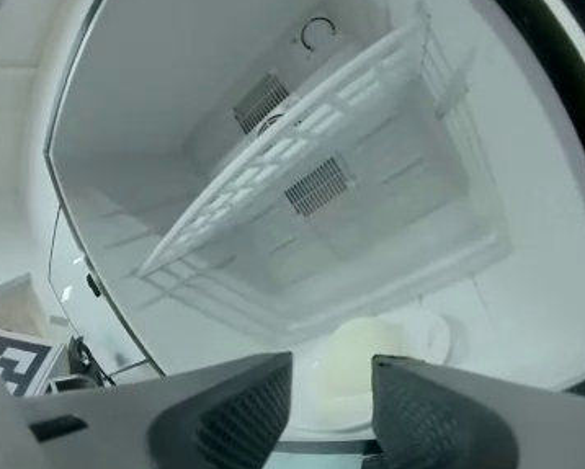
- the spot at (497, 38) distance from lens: 5.6 centimetres
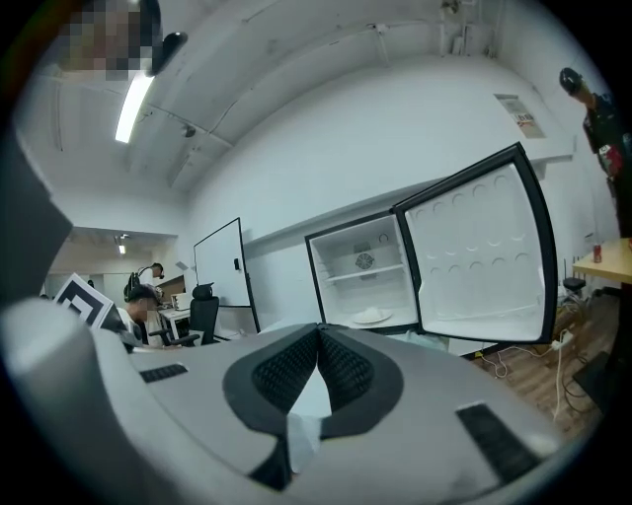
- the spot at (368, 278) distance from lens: 74.5 centimetres
